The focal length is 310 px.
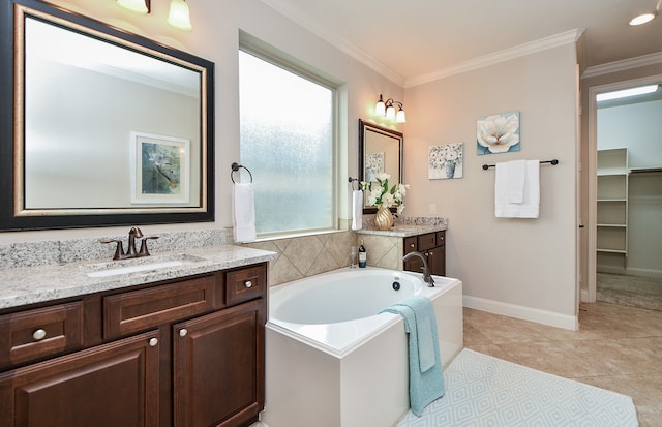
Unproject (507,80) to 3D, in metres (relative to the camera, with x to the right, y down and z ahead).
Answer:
(1.78, -1.35, 3.10)

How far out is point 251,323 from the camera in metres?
1.55

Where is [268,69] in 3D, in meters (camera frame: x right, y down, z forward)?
(-0.49, -1.14, 2.42)

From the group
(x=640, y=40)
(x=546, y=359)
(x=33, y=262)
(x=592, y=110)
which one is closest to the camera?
(x=33, y=262)

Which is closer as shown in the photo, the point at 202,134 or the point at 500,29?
the point at 202,134

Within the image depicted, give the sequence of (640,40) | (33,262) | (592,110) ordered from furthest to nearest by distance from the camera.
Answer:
(592,110) > (640,40) > (33,262)

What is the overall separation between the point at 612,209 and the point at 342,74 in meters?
4.99

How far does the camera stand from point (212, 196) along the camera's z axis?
1.90 metres

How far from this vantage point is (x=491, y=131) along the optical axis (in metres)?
3.18

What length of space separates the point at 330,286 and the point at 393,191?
3.97 feet

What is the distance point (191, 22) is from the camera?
1800 mm

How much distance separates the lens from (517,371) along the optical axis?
82.4 inches

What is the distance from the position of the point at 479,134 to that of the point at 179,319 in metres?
3.22

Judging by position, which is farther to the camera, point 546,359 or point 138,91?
point 546,359

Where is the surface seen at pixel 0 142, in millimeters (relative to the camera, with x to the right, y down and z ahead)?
(-1306, -282, 1212)

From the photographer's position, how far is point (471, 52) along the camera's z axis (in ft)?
10.1

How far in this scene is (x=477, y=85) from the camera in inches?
129

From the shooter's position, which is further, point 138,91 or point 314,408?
point 138,91

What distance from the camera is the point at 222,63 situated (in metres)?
1.95

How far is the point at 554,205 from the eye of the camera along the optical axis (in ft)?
9.38

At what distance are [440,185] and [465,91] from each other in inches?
41.4

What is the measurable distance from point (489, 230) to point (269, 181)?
2343mm

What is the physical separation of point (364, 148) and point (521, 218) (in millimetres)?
1705
